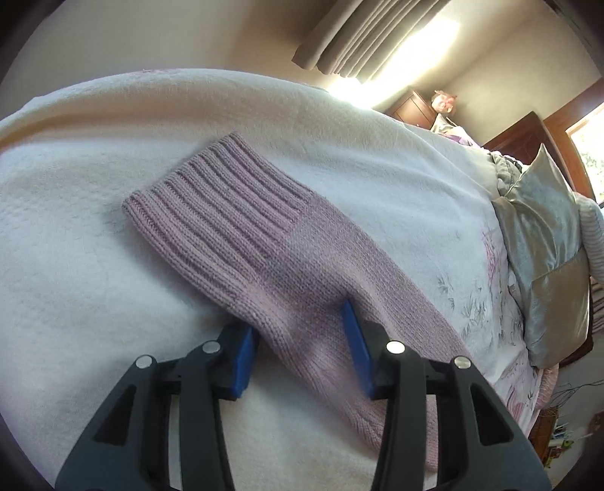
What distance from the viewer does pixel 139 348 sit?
0.075 m

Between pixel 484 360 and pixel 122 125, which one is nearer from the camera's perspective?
pixel 122 125

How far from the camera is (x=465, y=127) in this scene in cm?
111.8

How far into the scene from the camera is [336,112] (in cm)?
17.2

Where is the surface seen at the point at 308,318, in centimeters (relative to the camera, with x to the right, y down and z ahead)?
(0.3, 3.5, 11.1)

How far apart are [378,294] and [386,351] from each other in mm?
63

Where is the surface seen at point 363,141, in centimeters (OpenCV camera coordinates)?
(5.4, -9.5, 18.7)

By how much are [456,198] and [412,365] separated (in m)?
0.291

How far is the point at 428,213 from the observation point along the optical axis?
0.206 meters

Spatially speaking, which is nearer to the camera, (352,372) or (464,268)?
(352,372)

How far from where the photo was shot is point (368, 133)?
19.2 cm

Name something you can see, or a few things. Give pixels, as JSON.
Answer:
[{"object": "silver-green pillow", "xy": [547, 264]}, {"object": "white blanket", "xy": [95, 234]}]

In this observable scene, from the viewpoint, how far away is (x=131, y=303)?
7.9 cm

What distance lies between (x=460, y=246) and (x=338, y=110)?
199mm

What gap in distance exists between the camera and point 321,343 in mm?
109

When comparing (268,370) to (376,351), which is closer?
(376,351)

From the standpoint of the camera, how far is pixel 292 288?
11.2cm
